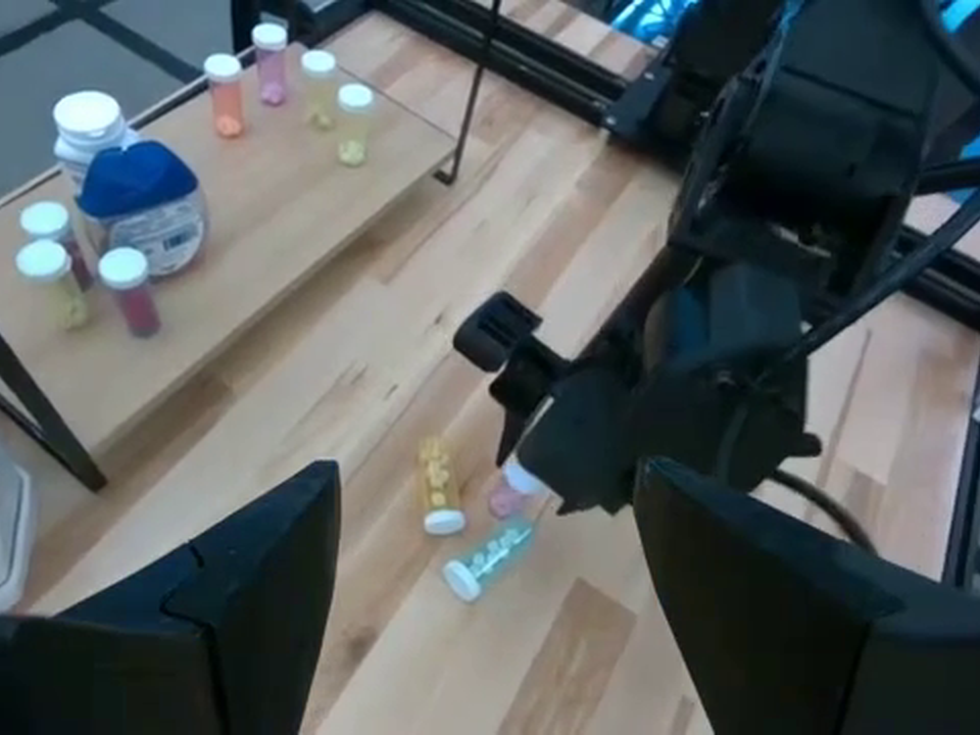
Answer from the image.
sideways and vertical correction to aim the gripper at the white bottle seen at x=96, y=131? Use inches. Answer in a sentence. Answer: Shift 9 in to the left and 2 in up.
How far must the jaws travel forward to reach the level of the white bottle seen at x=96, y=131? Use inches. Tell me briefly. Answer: Still 14 in.
